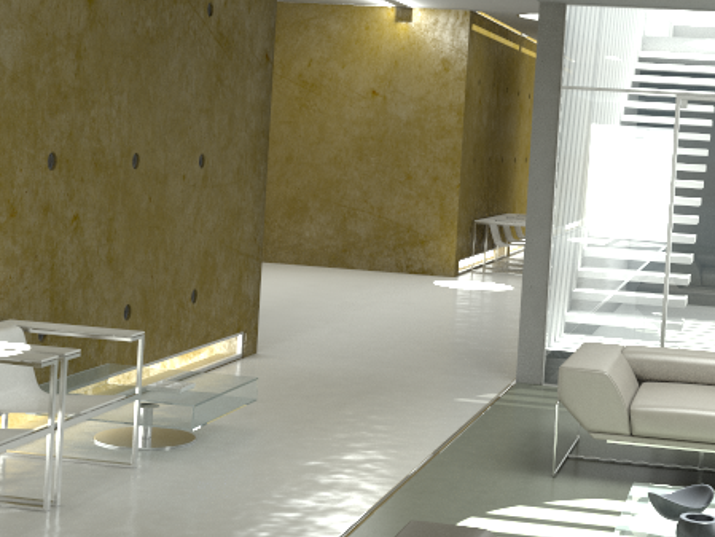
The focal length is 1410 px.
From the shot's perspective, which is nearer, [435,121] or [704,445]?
[704,445]

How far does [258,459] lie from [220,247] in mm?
2827

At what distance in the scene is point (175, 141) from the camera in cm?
907

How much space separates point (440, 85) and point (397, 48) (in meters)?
0.72

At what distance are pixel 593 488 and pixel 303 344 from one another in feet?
15.2

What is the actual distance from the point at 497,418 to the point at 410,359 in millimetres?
2215

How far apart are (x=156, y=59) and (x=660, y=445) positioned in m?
3.84

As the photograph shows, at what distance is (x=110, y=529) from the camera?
606cm

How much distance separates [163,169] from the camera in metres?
8.92

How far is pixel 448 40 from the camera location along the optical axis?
17.2 meters

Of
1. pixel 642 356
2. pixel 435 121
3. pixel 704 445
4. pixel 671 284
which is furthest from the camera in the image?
pixel 435 121

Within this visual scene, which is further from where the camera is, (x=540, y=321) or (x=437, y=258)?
(x=437, y=258)

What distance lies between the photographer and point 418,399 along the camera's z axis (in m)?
9.25

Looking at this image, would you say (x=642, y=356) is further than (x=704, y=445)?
Yes

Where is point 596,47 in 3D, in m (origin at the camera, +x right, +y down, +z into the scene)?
(1.67, -1.55, 9.71)

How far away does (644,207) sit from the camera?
31.9 feet

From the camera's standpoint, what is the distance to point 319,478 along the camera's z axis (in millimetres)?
7041

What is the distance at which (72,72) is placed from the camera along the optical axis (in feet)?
25.3

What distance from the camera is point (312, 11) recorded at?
17.7 metres

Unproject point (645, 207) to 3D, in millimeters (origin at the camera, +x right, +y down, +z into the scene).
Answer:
(2008, -418, 9708)

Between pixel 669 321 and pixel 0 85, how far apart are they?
486 cm

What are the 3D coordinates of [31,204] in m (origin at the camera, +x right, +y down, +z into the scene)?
(-1.65, -0.33, 7.42)

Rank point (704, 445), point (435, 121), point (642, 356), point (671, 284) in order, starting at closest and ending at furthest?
1. point (704, 445)
2. point (642, 356)
3. point (671, 284)
4. point (435, 121)
